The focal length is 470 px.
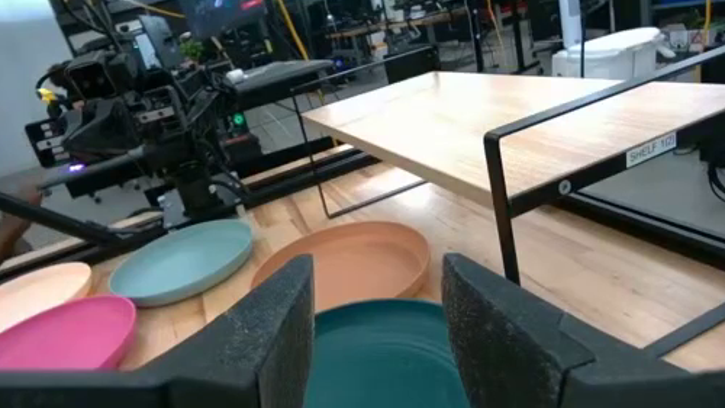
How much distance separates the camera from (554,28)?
4.80 metres

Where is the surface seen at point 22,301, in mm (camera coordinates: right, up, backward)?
(-450, -129, -599)

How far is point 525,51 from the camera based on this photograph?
4.75 metres

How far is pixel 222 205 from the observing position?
73.5cm

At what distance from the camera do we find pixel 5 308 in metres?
0.59

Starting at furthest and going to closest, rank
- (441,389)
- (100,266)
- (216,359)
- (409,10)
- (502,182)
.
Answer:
(409,10) → (100,266) → (441,389) → (502,182) → (216,359)

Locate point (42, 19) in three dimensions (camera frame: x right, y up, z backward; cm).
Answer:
(-291.7, 168.0, -407.3)

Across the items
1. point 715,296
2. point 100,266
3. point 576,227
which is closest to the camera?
point 715,296

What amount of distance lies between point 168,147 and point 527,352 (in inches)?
27.30

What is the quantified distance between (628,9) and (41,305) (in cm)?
546.0

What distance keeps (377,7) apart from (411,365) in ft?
14.64

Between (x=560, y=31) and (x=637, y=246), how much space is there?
5.05 m

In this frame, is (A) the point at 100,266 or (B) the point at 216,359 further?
(A) the point at 100,266

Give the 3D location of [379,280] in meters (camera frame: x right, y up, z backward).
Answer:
(0.016, -0.076, -0.472)

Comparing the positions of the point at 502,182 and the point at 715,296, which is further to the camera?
the point at 715,296

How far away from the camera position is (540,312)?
0.253ft

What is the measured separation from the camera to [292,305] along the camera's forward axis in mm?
80

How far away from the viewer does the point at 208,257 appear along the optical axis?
2.019 ft

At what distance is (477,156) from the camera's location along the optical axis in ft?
0.97

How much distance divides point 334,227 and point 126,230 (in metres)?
0.38

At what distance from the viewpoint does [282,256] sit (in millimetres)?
558

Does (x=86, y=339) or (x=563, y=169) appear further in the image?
(x=86, y=339)

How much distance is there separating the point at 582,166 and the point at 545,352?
0.20 meters
